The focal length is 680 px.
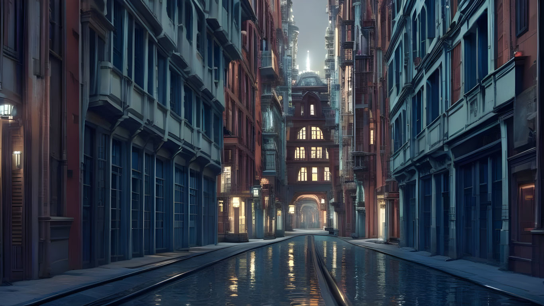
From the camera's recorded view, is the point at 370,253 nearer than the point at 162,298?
No

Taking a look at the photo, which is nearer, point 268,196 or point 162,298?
point 162,298

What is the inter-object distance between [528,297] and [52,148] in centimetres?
1103

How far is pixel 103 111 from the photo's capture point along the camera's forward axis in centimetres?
1989

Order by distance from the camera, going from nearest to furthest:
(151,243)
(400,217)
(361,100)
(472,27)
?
(472,27)
(151,243)
(400,217)
(361,100)

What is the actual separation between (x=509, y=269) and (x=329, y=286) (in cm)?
704

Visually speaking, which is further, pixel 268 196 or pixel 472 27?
pixel 268 196

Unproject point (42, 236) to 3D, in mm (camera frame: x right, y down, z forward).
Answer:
(-5097, 1842, 15008)

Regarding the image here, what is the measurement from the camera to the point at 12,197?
14656mm

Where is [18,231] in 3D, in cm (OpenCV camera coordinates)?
(-547, 170, 1459)

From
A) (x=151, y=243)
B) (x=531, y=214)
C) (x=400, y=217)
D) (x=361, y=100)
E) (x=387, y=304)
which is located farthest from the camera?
(x=361, y=100)

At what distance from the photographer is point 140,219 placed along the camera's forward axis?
25016 millimetres

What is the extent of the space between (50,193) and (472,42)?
1457cm

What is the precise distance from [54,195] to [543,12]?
12.4 meters

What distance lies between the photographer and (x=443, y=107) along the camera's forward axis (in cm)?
2594

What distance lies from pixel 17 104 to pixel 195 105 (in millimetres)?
19317

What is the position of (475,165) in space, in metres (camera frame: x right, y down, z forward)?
(6.78, 0.42, 22.59)

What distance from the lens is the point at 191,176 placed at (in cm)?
3497

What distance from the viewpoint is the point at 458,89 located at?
24.3 metres

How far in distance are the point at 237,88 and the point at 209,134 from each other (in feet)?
47.9

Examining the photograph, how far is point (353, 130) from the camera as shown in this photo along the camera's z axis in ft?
190

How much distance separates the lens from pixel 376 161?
180 ft

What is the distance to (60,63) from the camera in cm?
1681
